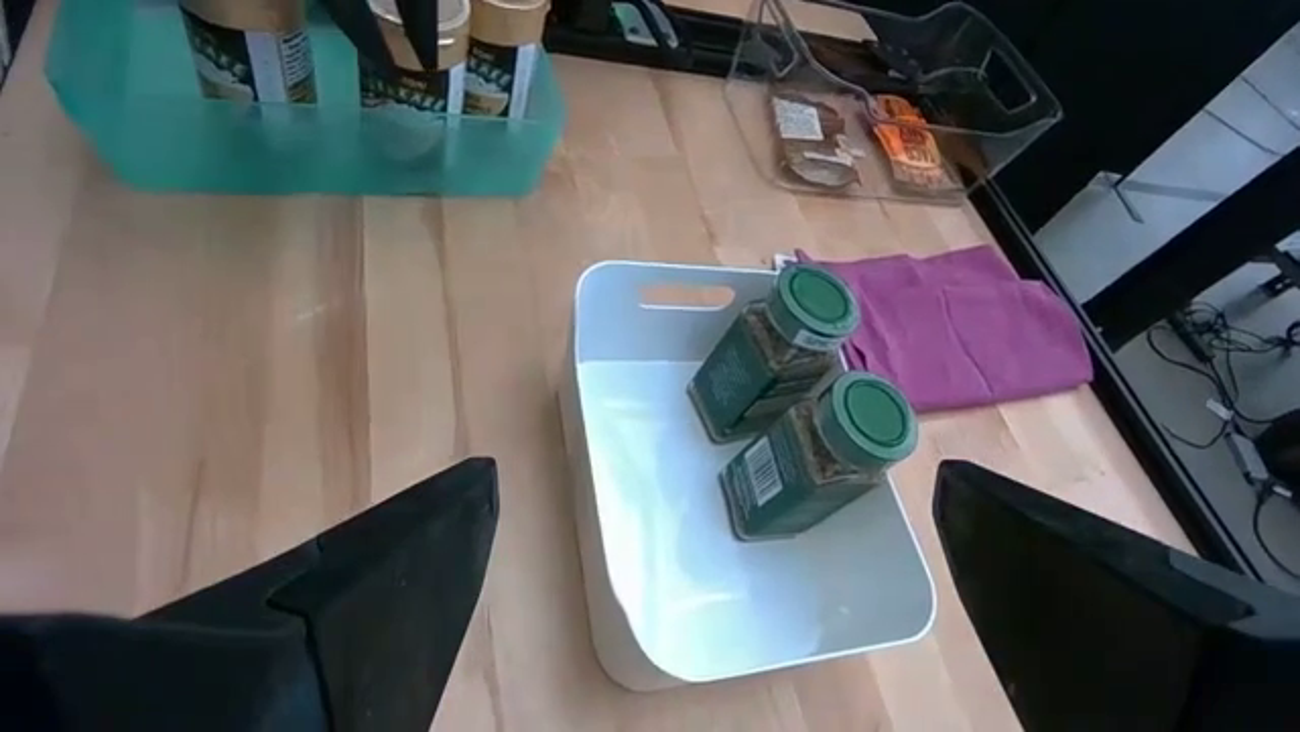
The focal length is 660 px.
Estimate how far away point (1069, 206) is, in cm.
251.1
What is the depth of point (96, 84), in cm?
34.7
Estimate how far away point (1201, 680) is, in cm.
6.0
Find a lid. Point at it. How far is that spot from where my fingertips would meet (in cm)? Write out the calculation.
Where the fingertips would meet: pixel (716, 484), depth ≈ 10.9 cm
Lid: pixel (864, 409), depth ≈ 28.3 cm
Ahead = object depth - fingertip depth = 28.3 - 10.9 = 17.4 cm
Right of the fingertips ≈ 8.0 cm
Down from the fingertips ≈ -0.2 cm
Straight-line distance = √(ahead² + right² + down²) = √(17.4² + 8.0² + (-0.2)²) = 19.2 cm
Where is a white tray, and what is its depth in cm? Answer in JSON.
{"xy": [716, 608], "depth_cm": 32.9}
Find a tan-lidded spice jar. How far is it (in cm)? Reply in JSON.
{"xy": [250, 43], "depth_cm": 33.2}
